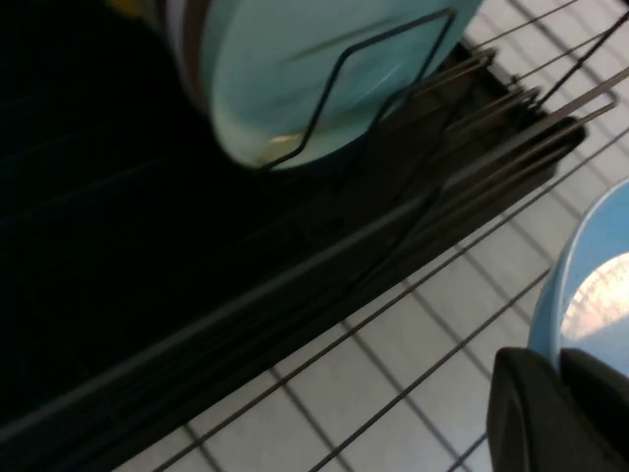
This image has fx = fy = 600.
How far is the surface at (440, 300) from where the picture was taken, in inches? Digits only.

16.3

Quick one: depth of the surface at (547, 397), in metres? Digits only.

0.093

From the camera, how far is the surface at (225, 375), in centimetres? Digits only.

32.2

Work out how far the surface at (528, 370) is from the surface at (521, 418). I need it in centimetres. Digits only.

1.0

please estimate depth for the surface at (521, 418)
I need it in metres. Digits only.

0.095

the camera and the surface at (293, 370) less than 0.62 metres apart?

yes

